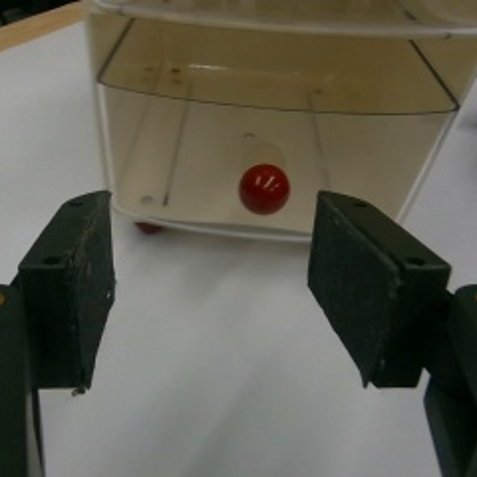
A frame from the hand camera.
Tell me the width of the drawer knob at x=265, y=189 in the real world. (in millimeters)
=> 17mm
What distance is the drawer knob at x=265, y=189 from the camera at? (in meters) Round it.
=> 0.15m
